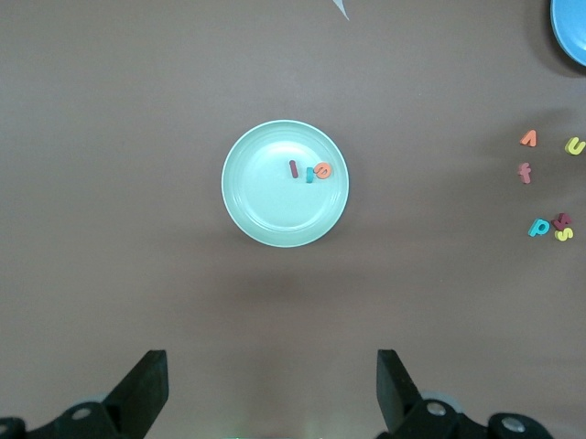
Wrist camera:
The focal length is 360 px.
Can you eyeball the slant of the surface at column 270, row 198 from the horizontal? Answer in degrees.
1°
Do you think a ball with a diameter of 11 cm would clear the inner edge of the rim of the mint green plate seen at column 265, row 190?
yes
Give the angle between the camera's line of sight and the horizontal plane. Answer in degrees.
79°
